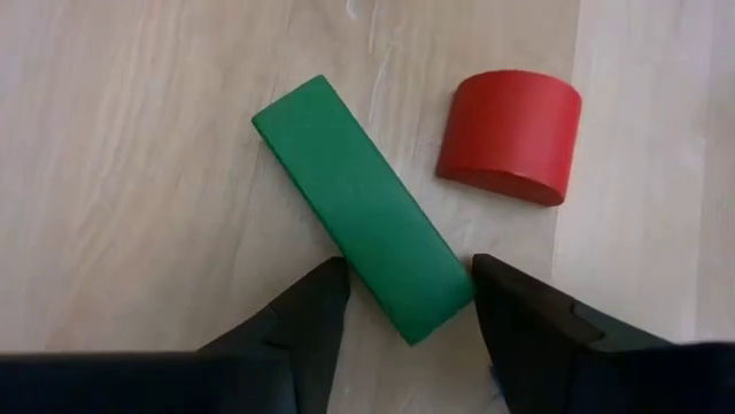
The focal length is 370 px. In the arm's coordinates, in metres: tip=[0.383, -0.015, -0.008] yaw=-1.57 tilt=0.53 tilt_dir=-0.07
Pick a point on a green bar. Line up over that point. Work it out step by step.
Green bar: pixel (407, 265)
Where the gripper would land: (404, 271)
Error right in the image ≈ -0.002 m
Error up in the image ≈ 0.002 m
Image right, in the arm's axes = (cos(yaw), sin(yaw)) = (cos(-1.57), sin(-1.57)) = (0.001, -1.000)
Image up, in the arm's axes = (-sin(yaw), cos(yaw)) = (1.000, 0.001)
Move = error right × image right + error up × image up = -0.002 × (0.001, -1.000) + 0.002 × (1.000, 0.001) = (0.002, 0.002) m
New position = tip + move = (0.383, -0.015) + (0.002, 0.002) = (0.385, -0.013) m
Distance to move = √(0.002² + 0.002²) = 0.003 m
Already lined up (within 0.02 m)? 0.003 < 0.02, so yes
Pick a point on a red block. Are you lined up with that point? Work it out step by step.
Red block: pixel (517, 108)
Where the gripper would land: (404, 271)
Error right in the image ≈ 0.027 m
Error up in the image ≈ 0.042 m
Image right, in the arm's axes = (cos(yaw), sin(yaw)) = (cos(-1.57), sin(-1.57)) = (0.001, -1.000)
Image up, in the arm's axes = (-sin(yaw), cos(yaw)) = (1.000, 0.001)
Move = error right × image right + error up × image up = 0.027 × (0.001, -1.000) + 0.042 × (1.000, 0.001) = (0.042, -0.027) m
New position = tip + move = (0.383, -0.015) + (0.042, -0.027) = (0.425, -0.042) m
Distance to move = √(0.042² + (-0.027)²) = 0.050 m
Lined up (within 0.02 m)? 0.050 ≥ 0.02, so no
